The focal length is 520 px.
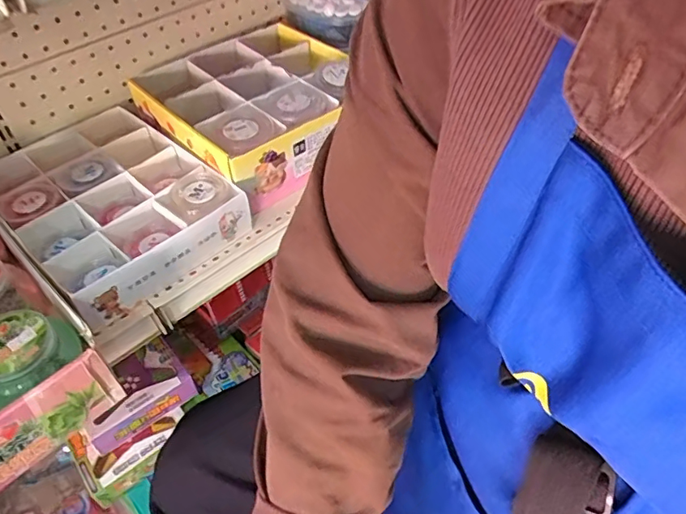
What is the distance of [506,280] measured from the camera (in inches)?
8.27

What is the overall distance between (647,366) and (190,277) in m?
0.48

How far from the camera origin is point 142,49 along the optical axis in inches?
27.40

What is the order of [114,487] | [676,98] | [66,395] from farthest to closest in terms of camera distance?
[114,487] → [66,395] → [676,98]

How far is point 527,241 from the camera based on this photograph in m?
0.20

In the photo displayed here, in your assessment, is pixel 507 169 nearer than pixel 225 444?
Yes

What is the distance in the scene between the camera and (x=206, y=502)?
1.709ft

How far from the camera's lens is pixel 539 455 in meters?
0.26

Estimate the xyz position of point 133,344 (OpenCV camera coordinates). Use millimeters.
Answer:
(-214, 90, 533)

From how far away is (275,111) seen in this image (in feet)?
2.02

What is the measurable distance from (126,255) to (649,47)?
0.52 m

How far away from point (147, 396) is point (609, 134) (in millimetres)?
656

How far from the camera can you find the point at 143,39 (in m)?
0.69

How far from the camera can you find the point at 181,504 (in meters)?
0.54

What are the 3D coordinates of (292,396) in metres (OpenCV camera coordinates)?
(-0.029, 0.080, 0.300)

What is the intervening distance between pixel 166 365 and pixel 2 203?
28.1 cm

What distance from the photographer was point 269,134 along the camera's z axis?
23.21 inches

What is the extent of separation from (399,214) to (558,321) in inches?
3.55

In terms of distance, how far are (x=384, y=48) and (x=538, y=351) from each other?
143 millimetres

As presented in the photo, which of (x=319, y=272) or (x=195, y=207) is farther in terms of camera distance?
(x=195, y=207)

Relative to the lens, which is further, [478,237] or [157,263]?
[157,263]

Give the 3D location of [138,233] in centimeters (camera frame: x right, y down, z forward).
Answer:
(-22.5, -2.5, 57.4)

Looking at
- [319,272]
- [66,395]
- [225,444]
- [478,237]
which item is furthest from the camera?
[225,444]
